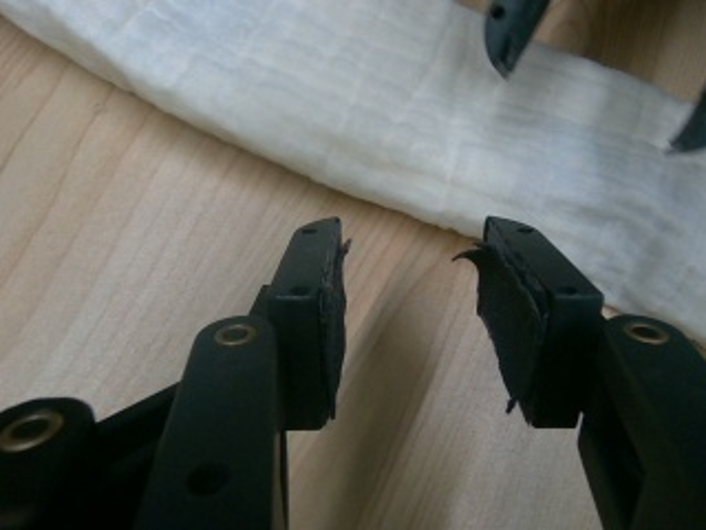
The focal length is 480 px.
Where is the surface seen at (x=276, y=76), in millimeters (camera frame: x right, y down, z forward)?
(-22, -56, 144)

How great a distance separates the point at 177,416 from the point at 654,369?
62 mm

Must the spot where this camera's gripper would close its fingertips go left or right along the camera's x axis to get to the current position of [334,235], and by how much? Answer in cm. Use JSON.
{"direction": "left", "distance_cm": 2.0}

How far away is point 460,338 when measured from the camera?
128 mm

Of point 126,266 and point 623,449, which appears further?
point 126,266

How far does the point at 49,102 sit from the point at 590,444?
0.544 ft

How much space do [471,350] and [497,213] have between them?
0.04m

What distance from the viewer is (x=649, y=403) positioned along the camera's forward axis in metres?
0.06

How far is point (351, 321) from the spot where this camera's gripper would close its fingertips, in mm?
25

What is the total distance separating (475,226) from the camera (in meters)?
0.13

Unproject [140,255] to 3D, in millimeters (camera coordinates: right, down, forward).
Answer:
(-57, -3, 131)

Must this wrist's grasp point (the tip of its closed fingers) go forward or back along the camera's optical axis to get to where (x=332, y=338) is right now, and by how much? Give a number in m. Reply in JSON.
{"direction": "back", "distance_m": 0.027}

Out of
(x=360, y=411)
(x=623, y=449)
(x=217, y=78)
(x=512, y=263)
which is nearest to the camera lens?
(x=623, y=449)

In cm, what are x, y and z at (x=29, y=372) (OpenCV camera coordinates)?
(-7.8, 2.6, 11.9)

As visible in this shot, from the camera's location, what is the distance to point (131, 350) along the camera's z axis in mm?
122

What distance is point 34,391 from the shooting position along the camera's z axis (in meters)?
0.12

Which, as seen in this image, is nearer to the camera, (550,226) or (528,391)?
(528,391)

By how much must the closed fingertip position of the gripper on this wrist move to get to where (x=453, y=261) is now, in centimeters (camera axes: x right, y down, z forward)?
(1.2, -0.7, 2.4)

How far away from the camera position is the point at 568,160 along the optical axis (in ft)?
0.46

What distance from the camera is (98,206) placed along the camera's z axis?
0.14 metres

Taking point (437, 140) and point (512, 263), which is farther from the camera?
point (437, 140)

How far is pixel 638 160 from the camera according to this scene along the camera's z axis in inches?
5.68

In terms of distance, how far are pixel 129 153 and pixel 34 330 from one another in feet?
0.18

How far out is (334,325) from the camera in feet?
0.28

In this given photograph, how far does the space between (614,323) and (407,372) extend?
61 mm

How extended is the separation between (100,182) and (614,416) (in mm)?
138

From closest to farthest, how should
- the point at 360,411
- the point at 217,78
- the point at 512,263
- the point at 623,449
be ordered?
the point at 623,449
the point at 512,263
the point at 360,411
the point at 217,78
